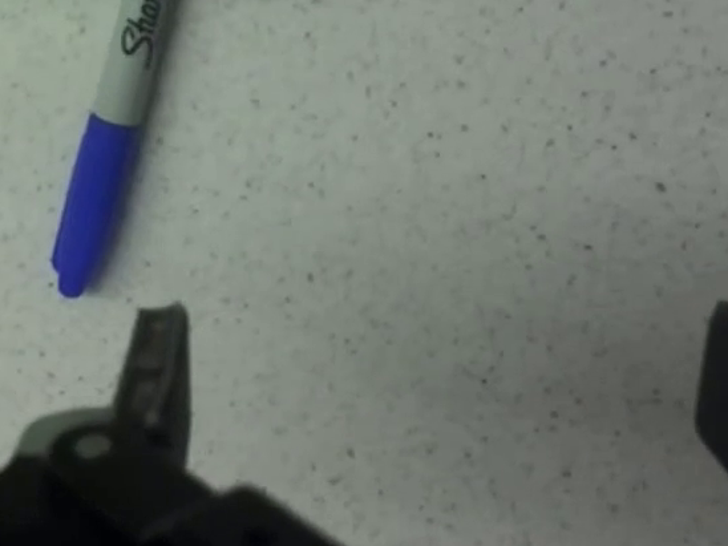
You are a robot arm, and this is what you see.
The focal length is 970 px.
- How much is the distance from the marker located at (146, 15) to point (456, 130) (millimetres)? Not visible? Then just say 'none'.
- 81 mm
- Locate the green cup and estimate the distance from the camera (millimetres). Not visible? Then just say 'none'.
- none
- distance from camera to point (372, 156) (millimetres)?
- 246 mm
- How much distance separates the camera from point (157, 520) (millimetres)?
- 99 mm
